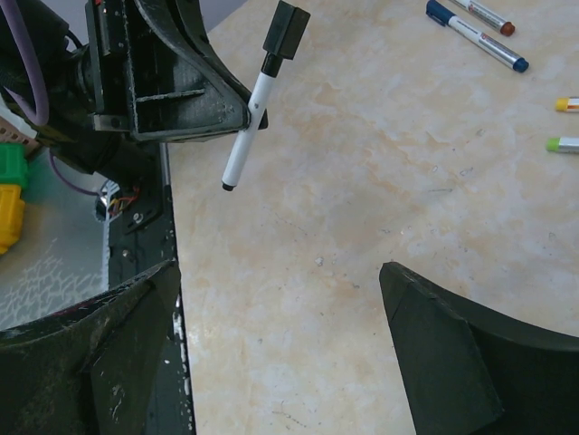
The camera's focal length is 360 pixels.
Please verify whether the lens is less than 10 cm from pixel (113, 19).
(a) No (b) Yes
(a) No
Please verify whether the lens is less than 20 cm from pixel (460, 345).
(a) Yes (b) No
(a) Yes
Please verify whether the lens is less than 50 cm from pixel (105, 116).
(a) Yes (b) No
(a) Yes
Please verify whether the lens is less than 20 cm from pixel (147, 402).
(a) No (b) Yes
(b) Yes
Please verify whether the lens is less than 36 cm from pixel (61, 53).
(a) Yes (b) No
(a) Yes
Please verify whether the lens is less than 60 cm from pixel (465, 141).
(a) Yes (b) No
(a) Yes
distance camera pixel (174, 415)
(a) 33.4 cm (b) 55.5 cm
(a) 33.4 cm
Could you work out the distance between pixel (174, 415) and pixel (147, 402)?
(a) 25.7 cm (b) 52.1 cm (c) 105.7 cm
(a) 25.7 cm
